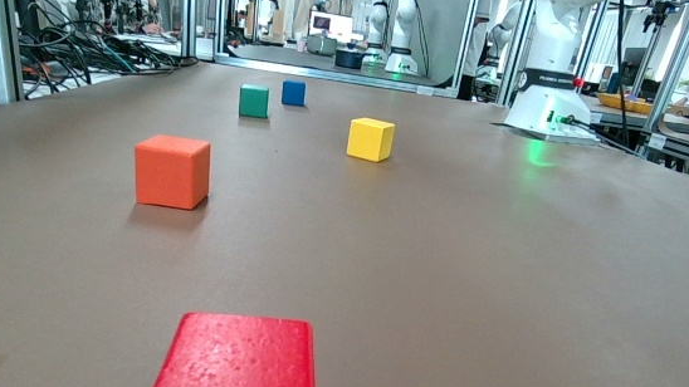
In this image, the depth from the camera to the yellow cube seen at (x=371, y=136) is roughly 26.3 inches.
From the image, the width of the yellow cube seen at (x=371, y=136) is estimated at 2.4 inches.
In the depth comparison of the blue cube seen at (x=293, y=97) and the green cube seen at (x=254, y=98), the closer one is the green cube.
